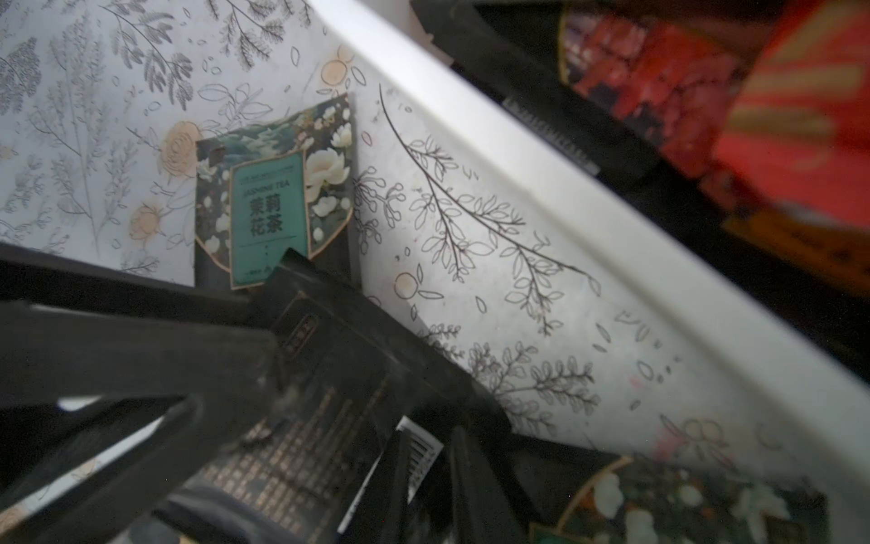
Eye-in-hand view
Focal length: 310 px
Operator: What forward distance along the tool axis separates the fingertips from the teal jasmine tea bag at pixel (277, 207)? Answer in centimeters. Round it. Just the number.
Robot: 6
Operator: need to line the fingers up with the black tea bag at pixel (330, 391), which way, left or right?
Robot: left
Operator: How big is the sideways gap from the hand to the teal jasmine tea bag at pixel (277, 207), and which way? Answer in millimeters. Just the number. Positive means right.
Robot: -63
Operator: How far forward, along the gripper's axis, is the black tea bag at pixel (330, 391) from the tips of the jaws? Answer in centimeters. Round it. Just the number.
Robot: 1
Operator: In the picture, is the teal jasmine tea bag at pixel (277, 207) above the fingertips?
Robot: yes
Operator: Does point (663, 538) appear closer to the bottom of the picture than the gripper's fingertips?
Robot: yes
